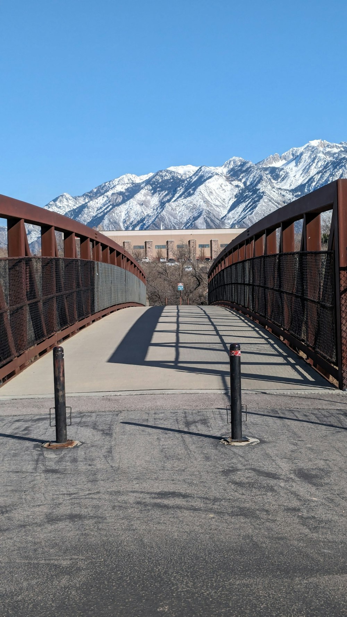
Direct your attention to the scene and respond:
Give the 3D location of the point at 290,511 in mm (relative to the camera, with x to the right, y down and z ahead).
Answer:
(767, 1330, 4289)

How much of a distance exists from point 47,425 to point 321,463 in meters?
2.88

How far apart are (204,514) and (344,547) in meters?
0.95

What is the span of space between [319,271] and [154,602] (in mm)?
6553

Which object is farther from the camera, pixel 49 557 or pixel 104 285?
pixel 104 285

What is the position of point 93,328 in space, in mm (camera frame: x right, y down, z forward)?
(-1924, 478, 15695)

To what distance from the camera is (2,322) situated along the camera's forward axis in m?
8.77

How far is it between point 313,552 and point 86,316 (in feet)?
41.7

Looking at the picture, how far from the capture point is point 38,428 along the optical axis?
665cm

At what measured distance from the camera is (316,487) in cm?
473

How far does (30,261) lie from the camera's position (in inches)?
406

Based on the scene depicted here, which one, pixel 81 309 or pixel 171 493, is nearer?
pixel 171 493

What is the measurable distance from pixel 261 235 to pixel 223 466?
36.4 feet

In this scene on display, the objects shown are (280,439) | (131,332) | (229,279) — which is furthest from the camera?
(229,279)

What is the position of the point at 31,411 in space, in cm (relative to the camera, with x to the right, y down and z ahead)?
(-162, 116, 743)

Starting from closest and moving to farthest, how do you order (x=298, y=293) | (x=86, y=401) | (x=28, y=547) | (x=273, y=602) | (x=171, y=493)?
1. (x=273, y=602)
2. (x=28, y=547)
3. (x=171, y=493)
4. (x=86, y=401)
5. (x=298, y=293)

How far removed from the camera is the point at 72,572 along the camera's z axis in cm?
349

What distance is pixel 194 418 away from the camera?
22.5 ft

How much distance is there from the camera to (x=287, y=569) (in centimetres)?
346

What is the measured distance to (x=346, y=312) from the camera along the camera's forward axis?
7.81 m

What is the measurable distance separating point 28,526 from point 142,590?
45.3 inches

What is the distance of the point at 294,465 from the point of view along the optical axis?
5.23 m

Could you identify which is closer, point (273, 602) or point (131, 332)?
point (273, 602)
